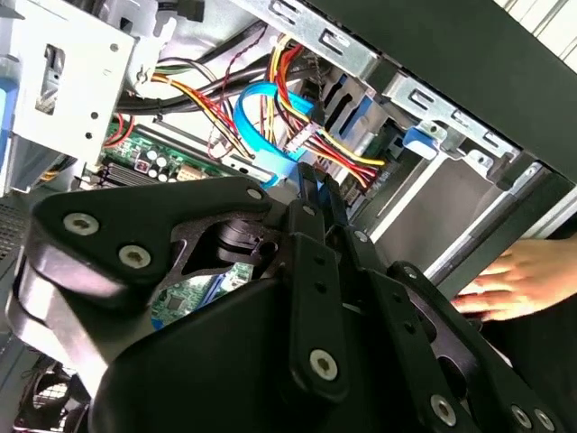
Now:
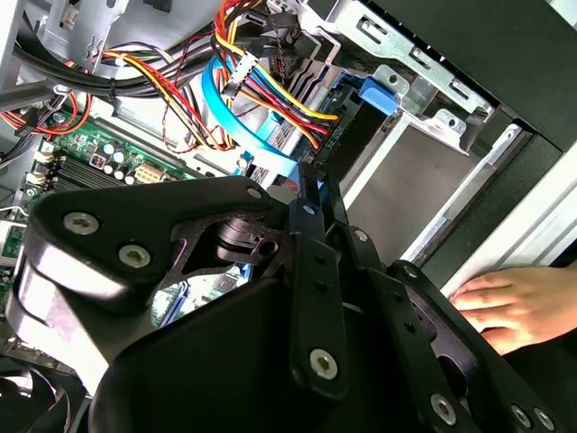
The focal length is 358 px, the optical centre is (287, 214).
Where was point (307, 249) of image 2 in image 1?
on the gripper
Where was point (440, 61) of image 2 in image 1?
[476, 120]
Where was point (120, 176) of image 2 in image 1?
[164, 179]
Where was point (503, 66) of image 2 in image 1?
[531, 122]
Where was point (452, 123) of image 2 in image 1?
[481, 160]
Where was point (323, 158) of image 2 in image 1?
[370, 195]
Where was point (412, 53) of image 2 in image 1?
[453, 115]
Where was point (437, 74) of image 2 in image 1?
[473, 129]
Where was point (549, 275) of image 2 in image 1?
[547, 245]
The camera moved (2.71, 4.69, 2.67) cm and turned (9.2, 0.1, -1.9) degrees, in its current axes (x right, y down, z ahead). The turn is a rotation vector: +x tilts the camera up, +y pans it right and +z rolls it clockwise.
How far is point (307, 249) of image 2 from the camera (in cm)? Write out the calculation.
Same point in image 1: it moves with the camera, so can't triangulate
Depth by eye ≈ 9.6 cm
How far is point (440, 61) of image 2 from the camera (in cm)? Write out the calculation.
Same point in image 1: (476, 120)
Lens distortion: small
Corrected for the turn = (476, 120) rotated by (-9.2, -0.1, 1.9) degrees = (472, 186)
Parallax in y = 186 - 61 = 125 px
Pixels from centre = 186 - 214 = -28 px
Depth = (focal length * move down - pixels from centre * move ahead) / parallax = (358 * 4.69 - (-28) * 2.67) / 125 = (1679.02 - (-74.76)) / 125 = 1753.78 / 125 = 14.0 cm
